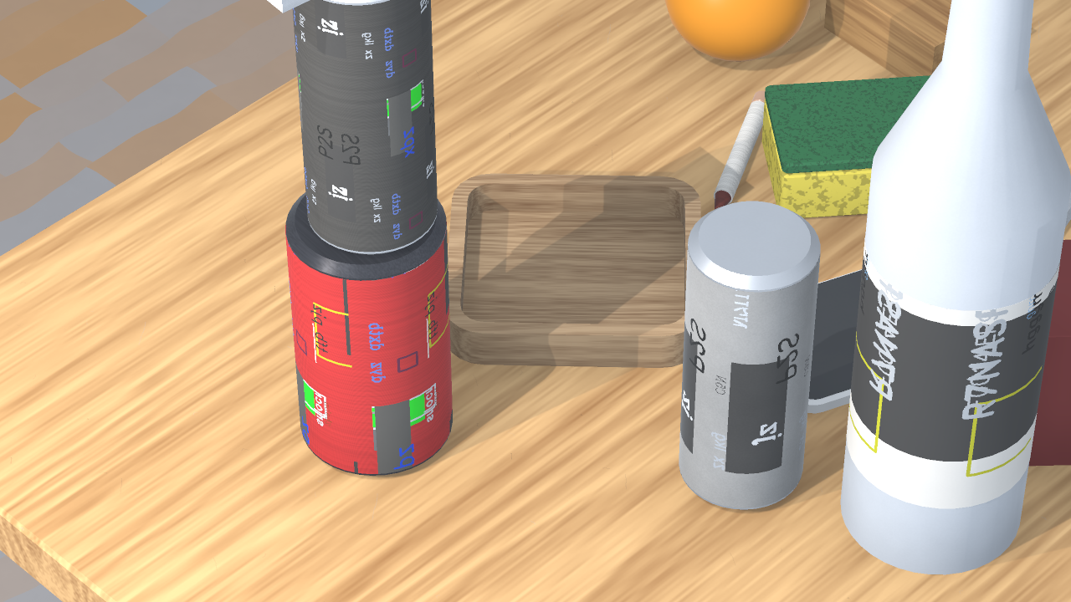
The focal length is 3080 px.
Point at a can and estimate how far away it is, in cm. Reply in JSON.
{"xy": [747, 353], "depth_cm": 123.4}
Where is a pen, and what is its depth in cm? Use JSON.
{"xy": [740, 152], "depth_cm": 145.9}
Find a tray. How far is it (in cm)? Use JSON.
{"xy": [570, 269], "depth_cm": 140.9}
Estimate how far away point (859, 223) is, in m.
1.436
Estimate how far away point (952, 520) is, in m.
1.253
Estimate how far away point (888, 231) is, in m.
1.170
